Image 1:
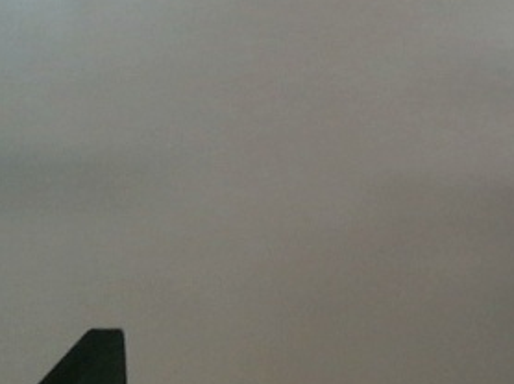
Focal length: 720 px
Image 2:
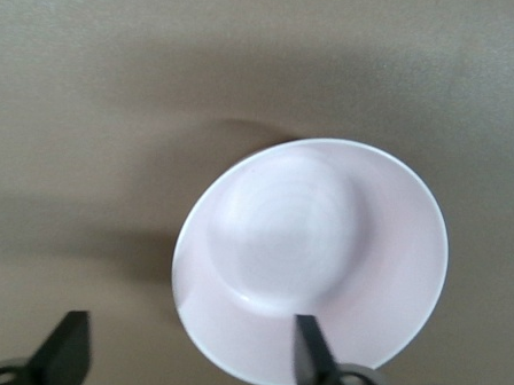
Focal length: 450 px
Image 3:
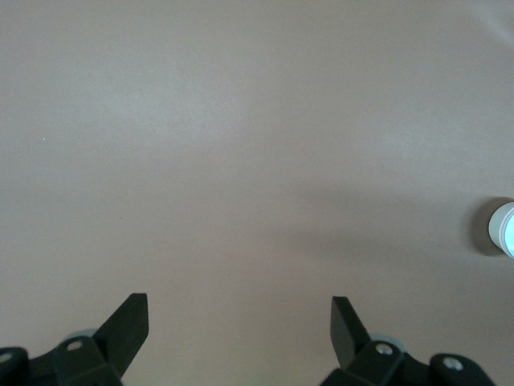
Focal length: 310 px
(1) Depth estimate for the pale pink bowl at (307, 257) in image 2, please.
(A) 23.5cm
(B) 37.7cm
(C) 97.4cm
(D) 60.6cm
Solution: A
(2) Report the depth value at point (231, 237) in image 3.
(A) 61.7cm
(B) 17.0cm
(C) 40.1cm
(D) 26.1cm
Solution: A
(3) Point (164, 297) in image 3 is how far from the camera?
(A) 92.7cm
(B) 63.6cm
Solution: B
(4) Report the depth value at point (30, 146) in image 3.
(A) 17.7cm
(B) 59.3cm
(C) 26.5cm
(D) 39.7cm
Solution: B
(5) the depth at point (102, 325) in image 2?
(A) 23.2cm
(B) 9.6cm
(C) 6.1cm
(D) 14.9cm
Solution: A
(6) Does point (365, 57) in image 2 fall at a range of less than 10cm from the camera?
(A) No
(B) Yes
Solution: A
